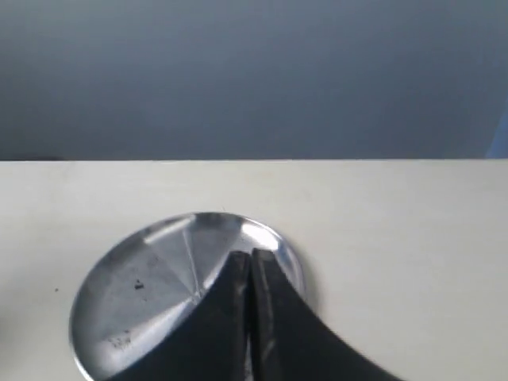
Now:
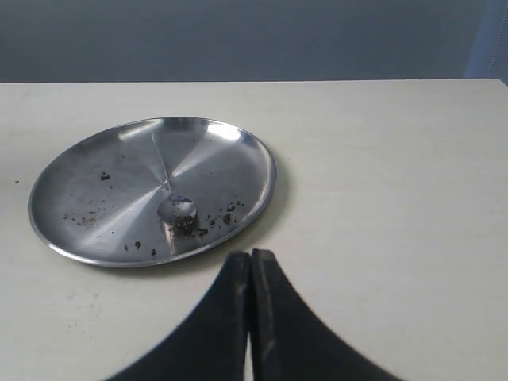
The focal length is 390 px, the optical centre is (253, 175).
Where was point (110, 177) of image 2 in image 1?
[144, 285]
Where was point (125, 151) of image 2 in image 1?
[158, 252]
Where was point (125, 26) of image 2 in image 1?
[155, 94]
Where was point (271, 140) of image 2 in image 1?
[299, 238]
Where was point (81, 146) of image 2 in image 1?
[116, 248]
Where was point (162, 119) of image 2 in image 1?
[193, 215]
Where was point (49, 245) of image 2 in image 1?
[89, 380]
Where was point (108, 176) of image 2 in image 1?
[142, 284]
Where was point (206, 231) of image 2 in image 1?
hidden
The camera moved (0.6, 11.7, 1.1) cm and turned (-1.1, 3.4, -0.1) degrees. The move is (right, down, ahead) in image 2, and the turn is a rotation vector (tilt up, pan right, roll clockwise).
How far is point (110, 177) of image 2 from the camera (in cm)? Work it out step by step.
Match in image 1: (144, 285)
Lens distortion: small
Without the rotation = (144, 285) rotated by (1.1, -3.4, 0.1) degrees = (119, 279)
Shift in y = 279 - 177 = 102 px
Pixels from centre = 279 - 175 = 104 px
Depth = (focal length × move down - pixels from centre × move ahead) / shift = (390 × 11.7 - 104 × 1.1) / 102 = (4563 - 114.4) / 102 = 4448.6 / 102 = 43.6 cm
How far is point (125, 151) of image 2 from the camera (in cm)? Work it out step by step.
Match in image 1: (158, 252)
Lens distortion: small
Without the rotation = (158, 252) rotated by (1.1, -3.4, 0.1) degrees = (133, 245)
Shift in y = 245 - 151 = 94 px
Pixels from centre = 245 - 175 = 70 px
Depth = (focal length × move down - pixels from centre × move ahead) / shift = (390 × 11.7 - 70 × 1.1) / 94 = (4563 - 77) / 94 = 4486 / 94 = 47.7 cm
